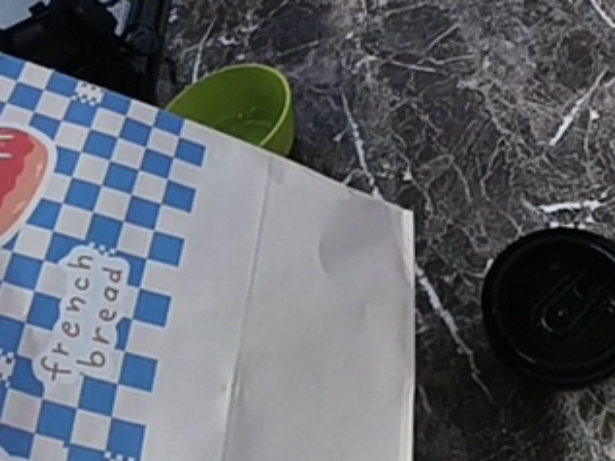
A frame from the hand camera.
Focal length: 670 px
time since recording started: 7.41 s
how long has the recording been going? it's been going for 7.41 s.
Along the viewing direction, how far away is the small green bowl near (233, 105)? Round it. about 53 cm
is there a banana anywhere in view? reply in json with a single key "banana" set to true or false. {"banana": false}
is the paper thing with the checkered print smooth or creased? it's creased, with a fold line running along its plain white part.
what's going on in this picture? a white paper bag with a blue checkered print lies on a dark marbled surface, with a green bowl partly behind it and a round black object off to the right.
